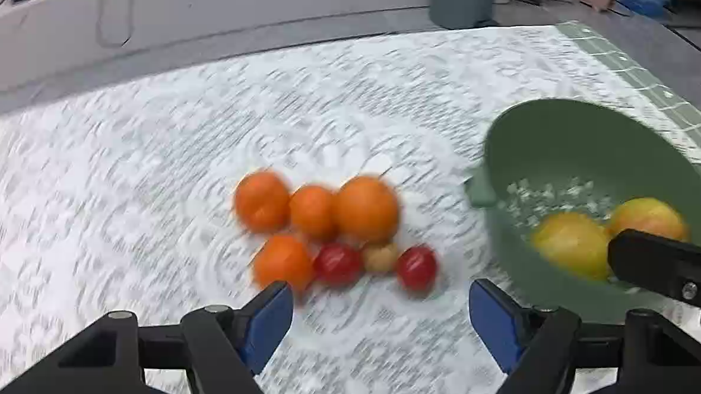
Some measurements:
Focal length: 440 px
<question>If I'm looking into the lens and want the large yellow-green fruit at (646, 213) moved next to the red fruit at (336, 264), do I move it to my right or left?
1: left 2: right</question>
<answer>2</answer>
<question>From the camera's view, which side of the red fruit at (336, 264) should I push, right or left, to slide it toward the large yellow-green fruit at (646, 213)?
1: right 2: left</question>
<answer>2</answer>
